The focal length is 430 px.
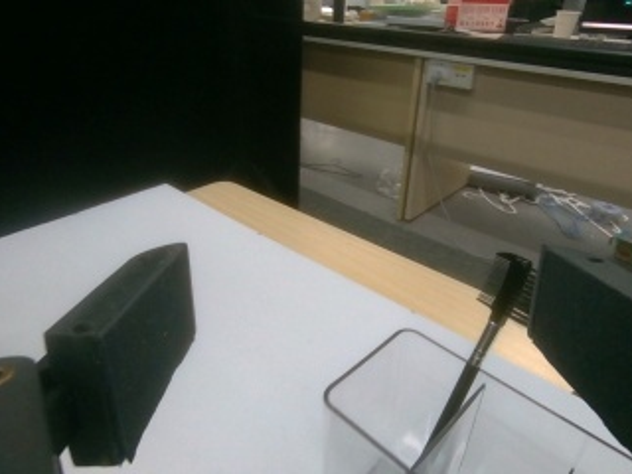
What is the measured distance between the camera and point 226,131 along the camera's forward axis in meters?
1.52

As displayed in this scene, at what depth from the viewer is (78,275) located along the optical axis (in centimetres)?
40.8

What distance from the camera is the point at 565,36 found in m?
1.42

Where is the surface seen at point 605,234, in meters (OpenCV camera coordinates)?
(1.195, -0.012, 1.745)

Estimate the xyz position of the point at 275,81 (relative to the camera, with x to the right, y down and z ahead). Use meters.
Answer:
(-0.124, -0.479, 1.327)

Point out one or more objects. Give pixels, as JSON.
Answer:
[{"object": "pen", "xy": [480, 350]}]

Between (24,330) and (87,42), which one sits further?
(87,42)

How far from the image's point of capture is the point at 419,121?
1602 millimetres

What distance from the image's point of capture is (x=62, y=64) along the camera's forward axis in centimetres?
109.7

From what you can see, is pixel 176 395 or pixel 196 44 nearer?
pixel 176 395

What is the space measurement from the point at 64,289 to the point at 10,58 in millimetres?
927

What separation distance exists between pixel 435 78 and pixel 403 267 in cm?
123.5

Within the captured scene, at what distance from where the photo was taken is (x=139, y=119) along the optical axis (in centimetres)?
129.6

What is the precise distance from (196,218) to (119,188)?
95.4cm

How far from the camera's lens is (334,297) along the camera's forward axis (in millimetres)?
387

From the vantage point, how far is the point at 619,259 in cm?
158.7

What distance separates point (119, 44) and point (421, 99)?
1.00m

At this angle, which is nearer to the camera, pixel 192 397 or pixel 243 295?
pixel 192 397
